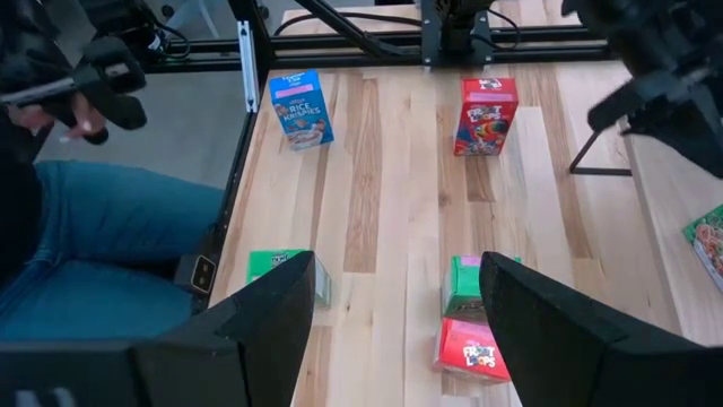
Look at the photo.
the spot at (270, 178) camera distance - 60.5 cm.
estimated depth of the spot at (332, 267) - 52.4 cm.
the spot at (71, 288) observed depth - 53.4 cm.
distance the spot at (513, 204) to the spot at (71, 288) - 66.6 cm.
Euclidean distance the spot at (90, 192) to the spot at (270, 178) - 30.1 cm.
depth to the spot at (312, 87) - 52.2 cm.
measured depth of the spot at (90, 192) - 60.3 cm.
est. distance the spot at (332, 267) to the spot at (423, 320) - 14.4 cm.
